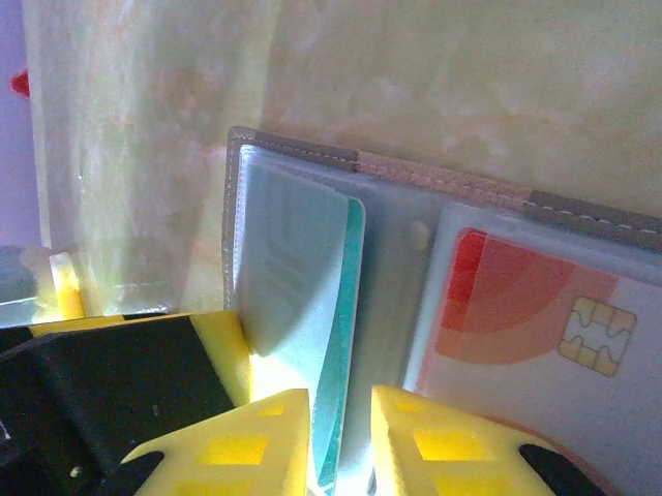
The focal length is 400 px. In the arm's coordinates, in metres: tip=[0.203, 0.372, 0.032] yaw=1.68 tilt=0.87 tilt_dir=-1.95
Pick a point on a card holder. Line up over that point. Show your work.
Card holder: at (392, 300)
Where the gripper would land: (387, 385)
Offset right in the picture ≈ 0.002 m
Offset up in the picture ≈ 0.023 m
Picture right, in the arm's axes = (cos(yaw), sin(yaw)) = (cos(1.68), sin(1.68)) = (-0.109, 0.994)
Picture up, in the arm's axes = (-sin(yaw), cos(yaw)) = (-0.994, -0.109)
Move = offset right · picture right + offset up · picture up = 0.002 · (-0.109, 0.994) + 0.023 · (-0.994, -0.109) = (-0.023, -0.001) m
Goal = tip + move = (0.203, 0.372) + (-0.023, -0.001) = (0.180, 0.371) m
Length of the move = √((-0.023)² + (-0.001)²) = 0.023 m
Lined up to begin with (within 0.02 m)? 0.023 ≥ 0.02, so no
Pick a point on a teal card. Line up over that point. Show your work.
Teal card: at (352, 300)
Where the gripper would land: (387, 385)
Offset right in the picture ≈ -0.009 m
Offset up in the picture ≈ 0.022 m
Picture right, in the arm's axes = (cos(yaw), sin(yaw)) = (cos(1.68), sin(1.68)) = (-0.109, 0.994)
Picture up, in the arm's axes = (-sin(yaw), cos(yaw)) = (-0.994, -0.109)
Move = offset right · picture right + offset up · picture up = -0.009 · (-0.109, 0.994) + 0.022 · (-0.994, -0.109) = (-0.021, -0.011) m
Goal = tip + move = (0.203, 0.372) + (-0.021, -0.011) = (0.182, 0.361) m
Length of the move = √((-0.021)² + (-0.011)²) = 0.024 m
Lined up to begin with (within 0.02 m)? 0.024 ≥ 0.02, so no
